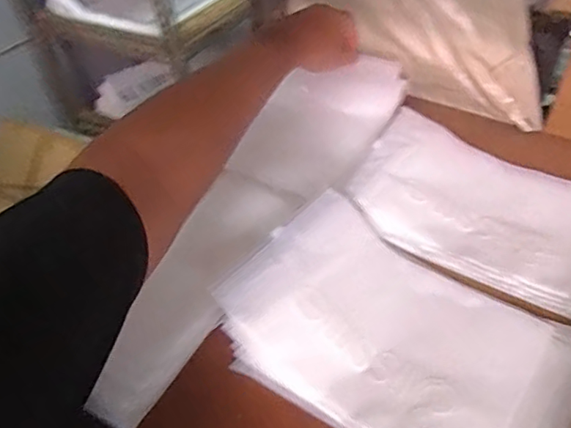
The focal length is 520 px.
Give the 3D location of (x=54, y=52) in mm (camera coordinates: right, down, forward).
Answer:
(-675, -466, 1587)

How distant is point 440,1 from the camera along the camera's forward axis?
25.23 inches

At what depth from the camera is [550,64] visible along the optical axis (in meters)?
0.63

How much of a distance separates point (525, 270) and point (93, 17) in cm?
136.2

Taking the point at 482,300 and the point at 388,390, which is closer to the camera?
the point at 388,390

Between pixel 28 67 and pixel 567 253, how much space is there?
1617mm

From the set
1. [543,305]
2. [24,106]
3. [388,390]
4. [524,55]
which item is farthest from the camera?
[24,106]

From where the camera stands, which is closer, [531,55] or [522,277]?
[522,277]

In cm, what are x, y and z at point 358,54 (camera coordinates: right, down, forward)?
(9.0, -19.4, 66.6)

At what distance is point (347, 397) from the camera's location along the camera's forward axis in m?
0.39

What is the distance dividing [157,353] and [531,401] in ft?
0.99

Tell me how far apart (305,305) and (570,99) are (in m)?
0.45

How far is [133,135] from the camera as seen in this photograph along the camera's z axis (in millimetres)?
421

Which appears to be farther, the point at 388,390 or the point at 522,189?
the point at 522,189

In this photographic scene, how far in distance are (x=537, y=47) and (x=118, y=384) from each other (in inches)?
22.79

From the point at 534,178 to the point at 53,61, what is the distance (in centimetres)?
147.7

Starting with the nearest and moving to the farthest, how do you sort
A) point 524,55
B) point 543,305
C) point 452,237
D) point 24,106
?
point 543,305
point 452,237
point 524,55
point 24,106

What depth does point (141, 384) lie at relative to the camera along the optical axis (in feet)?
1.35

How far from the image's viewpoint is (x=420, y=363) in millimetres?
420

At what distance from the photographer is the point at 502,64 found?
638mm

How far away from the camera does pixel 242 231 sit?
0.53 m

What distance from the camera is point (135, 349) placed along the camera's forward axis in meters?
0.43

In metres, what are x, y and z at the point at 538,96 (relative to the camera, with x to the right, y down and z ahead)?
(0.313, -0.142, 0.660)
